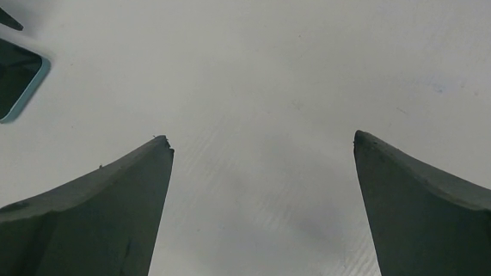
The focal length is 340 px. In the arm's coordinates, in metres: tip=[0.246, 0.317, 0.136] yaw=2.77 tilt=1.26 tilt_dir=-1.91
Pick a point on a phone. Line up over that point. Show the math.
Phone: at (19, 70)
Going straight down, the gripper lands at: (281, 182)
Error right in the picture ≈ -0.244 m
Error up in the picture ≈ 0.103 m
Picture right, in the arm's axes = (cos(yaw), sin(yaw)) = (cos(2.77), sin(2.77)) = (-0.932, 0.363)
Picture up, in the arm's axes = (-sin(yaw), cos(yaw)) = (-0.363, -0.932)
Move = error right × picture right + error up × picture up = -0.244 × (-0.932, 0.363) + 0.103 × (-0.363, -0.932) = (0.190, -0.185) m
Target = tip + move = (0.246, 0.317) + (0.190, -0.185) = (0.436, 0.132) m
Distance to move = √(0.190² + (-0.185)²) = 0.265 m
Lined up before the move (within 0.02 m)? 0.265 ≥ 0.02, so no
